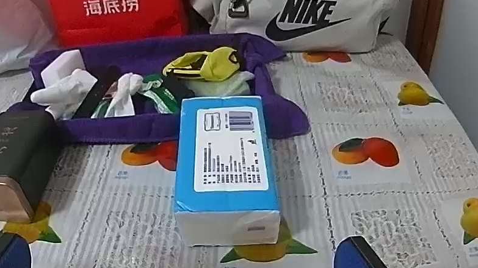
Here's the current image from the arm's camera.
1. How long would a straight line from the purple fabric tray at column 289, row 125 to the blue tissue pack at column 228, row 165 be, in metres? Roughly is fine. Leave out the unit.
0.15
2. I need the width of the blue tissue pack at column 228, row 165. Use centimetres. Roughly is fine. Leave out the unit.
9
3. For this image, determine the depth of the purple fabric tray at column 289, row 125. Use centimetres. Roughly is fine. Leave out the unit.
44
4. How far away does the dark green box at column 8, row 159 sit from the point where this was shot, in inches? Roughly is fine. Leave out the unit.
14
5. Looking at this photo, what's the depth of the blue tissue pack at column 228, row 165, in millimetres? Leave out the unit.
335
